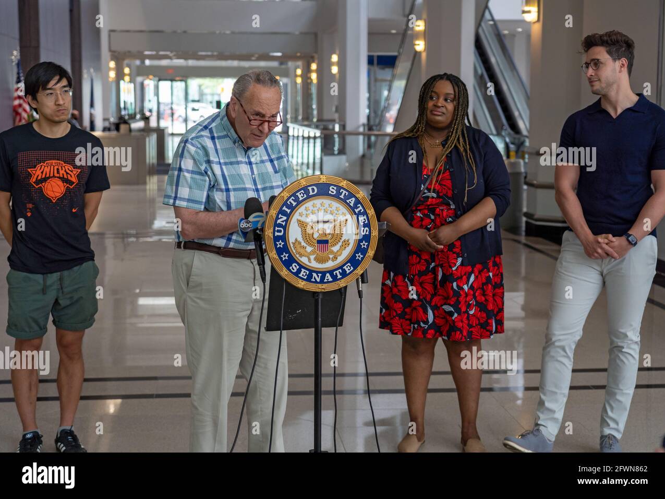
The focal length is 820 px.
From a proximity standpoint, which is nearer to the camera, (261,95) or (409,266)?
(261,95)

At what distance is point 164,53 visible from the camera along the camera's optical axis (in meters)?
24.8

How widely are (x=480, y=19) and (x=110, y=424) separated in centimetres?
1154

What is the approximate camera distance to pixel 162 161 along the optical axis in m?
21.7

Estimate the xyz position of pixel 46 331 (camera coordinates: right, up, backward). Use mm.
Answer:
(-1056, -301, -3028)

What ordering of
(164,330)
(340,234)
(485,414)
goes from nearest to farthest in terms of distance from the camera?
1. (340,234)
2. (485,414)
3. (164,330)

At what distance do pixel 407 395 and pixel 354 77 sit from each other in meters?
15.9

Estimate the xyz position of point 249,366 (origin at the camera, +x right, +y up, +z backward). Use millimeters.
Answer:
(-253, -356, -2503)

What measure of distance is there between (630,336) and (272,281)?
154 cm

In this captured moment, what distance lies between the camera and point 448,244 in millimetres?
2944

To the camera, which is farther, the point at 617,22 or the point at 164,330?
the point at 617,22

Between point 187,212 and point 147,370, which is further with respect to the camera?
point 147,370

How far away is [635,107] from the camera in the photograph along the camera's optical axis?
9.67ft

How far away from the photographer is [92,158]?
2.92 metres

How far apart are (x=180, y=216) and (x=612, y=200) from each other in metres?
1.58

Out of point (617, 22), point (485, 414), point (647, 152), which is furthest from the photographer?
point (617, 22)

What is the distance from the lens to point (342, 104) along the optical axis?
1903 cm

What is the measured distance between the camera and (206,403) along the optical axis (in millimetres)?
2421

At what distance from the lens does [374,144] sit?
1442 cm

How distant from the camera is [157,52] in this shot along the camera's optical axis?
23.2 meters

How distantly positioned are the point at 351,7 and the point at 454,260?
16.1m

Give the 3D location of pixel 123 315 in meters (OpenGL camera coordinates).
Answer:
(-1.37, -0.43, -5.40)

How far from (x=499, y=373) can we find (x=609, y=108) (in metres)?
1.66
